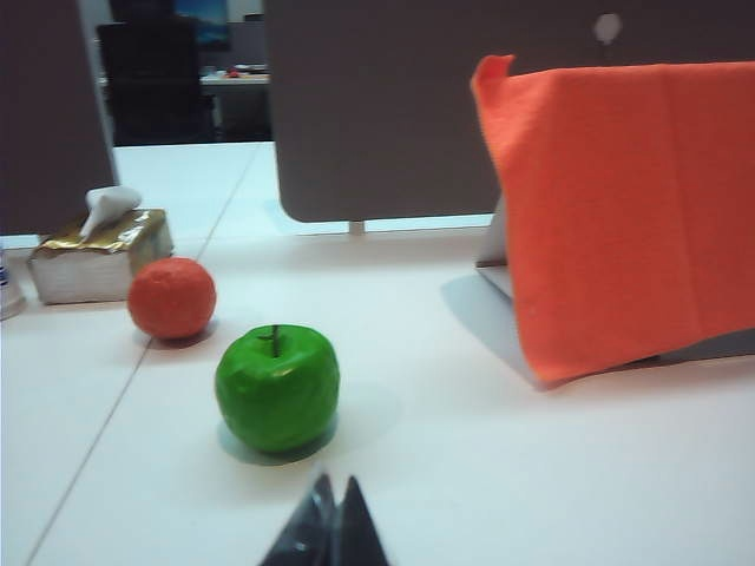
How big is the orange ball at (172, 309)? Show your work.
True size ~ 7.2 cm
Opposite edges: (166, 257), (177, 340)
Size in pixels = sqrt((177 - 166)**2 + (340 - 257)**2) = 84 px
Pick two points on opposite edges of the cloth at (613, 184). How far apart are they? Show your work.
True size ~ 22.9 cm
Opposite edges: (613, 67), (613, 366)
Size in pixels = 366 - 67 = 299 px
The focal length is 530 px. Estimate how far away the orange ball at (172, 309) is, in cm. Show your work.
Distance from the camera = focal length * true size / size in pixels = 530 * 7.2 / 84 = 45.4 cm
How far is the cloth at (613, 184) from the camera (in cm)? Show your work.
Distance from the camera = focal length * true size / size in pixels = 530 * 22.9 / 299 = 40.6 cm
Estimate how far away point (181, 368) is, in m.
0.444
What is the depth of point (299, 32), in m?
0.617
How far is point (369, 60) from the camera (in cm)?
63.9
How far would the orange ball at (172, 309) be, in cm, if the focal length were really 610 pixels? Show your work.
Distance from the camera = focal length * true size / size in pixels = 610 * 7.2 / 84 = 52.3 cm
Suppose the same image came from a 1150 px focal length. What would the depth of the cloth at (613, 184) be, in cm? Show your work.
Distance from the camera = focal length * true size / size in pixels = 1150 * 22.9 / 299 = 88.1 cm
